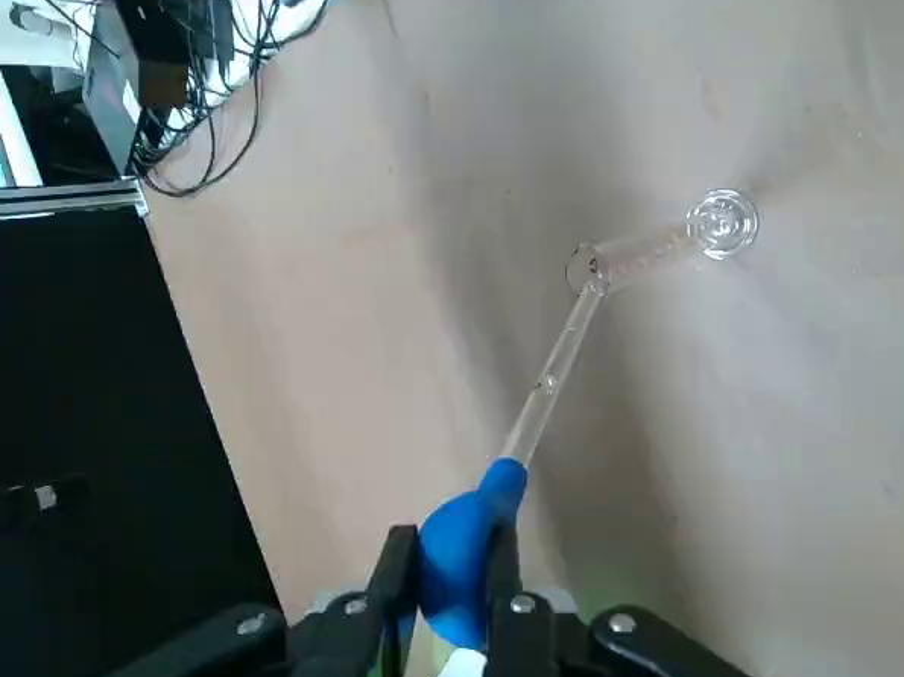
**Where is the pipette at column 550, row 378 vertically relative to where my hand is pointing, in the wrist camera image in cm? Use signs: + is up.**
3.2

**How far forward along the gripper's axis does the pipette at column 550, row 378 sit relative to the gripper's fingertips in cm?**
8.8

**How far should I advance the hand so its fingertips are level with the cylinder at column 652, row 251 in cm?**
26.1

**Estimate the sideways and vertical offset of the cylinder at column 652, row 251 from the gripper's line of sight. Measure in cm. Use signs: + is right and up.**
[12.0, 9.2]

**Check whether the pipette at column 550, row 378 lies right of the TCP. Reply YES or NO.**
YES

